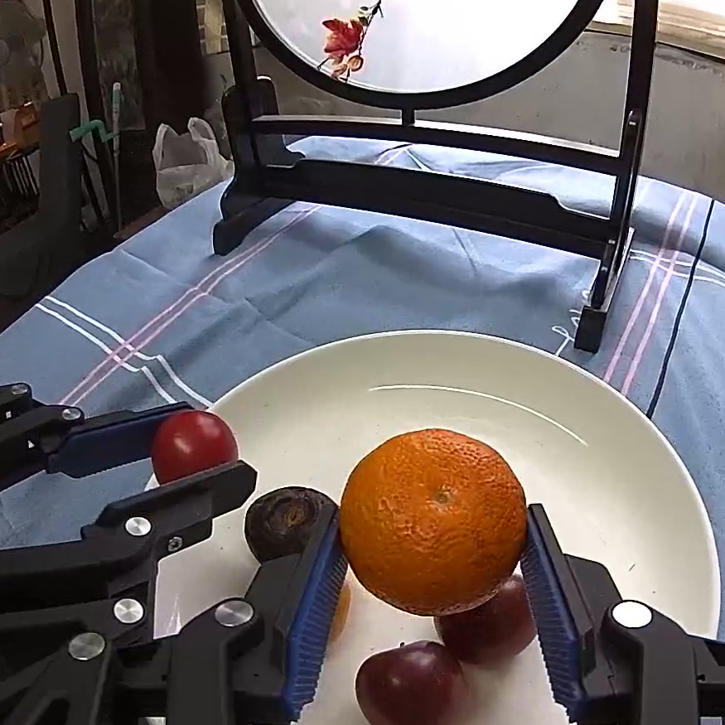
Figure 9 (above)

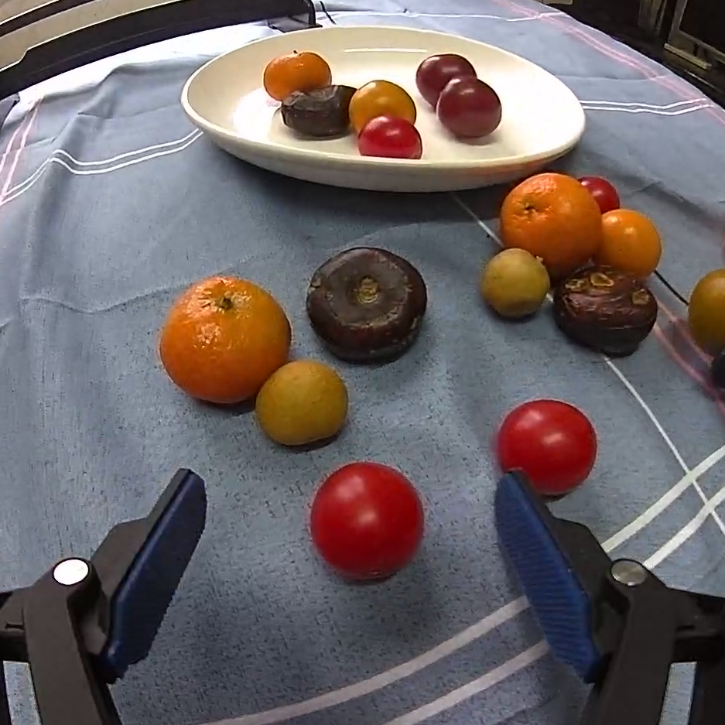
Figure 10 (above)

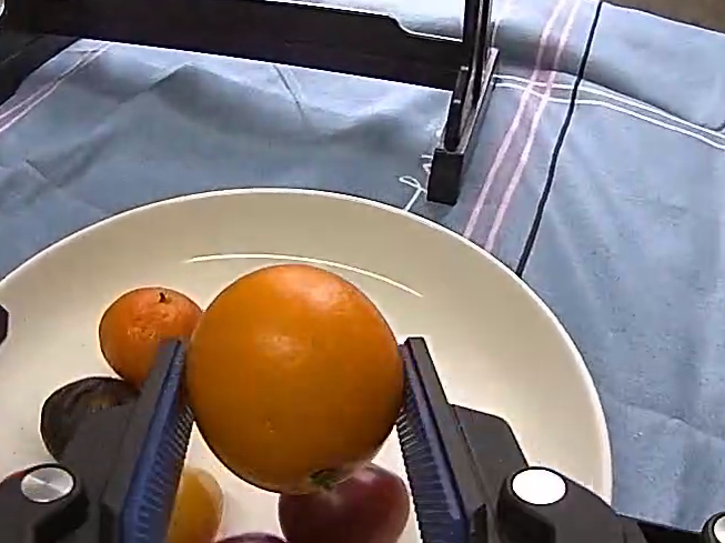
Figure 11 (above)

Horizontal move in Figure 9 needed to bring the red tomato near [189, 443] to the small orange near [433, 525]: right.
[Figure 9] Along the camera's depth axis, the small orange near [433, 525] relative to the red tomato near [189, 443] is closer.
